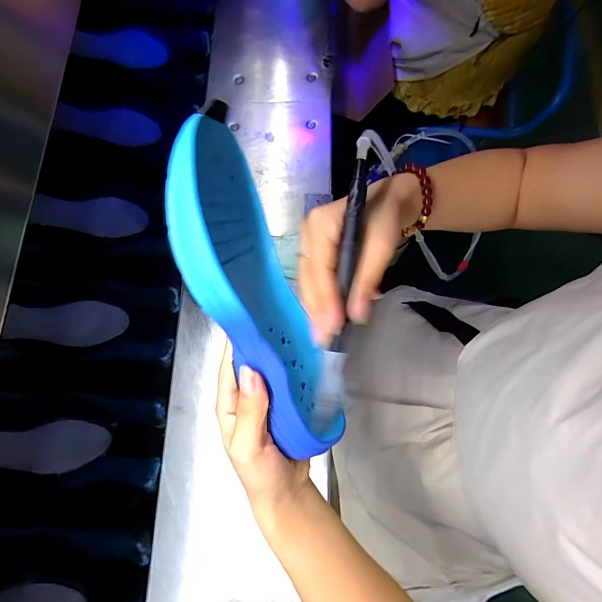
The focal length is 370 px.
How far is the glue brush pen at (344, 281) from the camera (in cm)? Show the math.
Edges: (370, 139), (323, 431)
Actual size across the line of sight ≈ 19.7 cm
Size in pixels = sqrt((370 - 323)^2 + (431 - 139)^2) = 296 px
Depth = focal length * actual size / size in pixels = 370 * 19.7 / 296 = 24.6 cm
